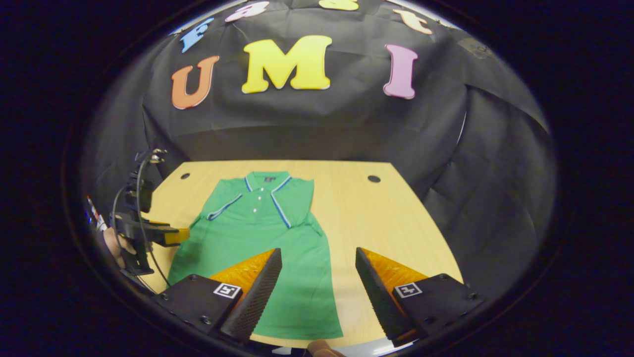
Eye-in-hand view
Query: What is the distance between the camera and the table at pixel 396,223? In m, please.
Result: 0.40 metres.
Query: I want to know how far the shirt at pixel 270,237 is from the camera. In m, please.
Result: 0.34 metres.
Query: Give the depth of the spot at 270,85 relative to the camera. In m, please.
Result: 0.49 metres.
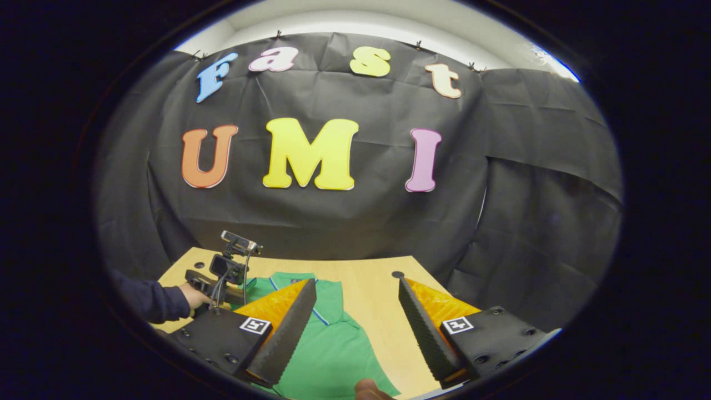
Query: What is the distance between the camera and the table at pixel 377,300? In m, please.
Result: 0.51 metres.
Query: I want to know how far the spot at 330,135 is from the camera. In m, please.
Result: 0.64 metres.
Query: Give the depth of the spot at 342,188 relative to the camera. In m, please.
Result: 0.68 metres.
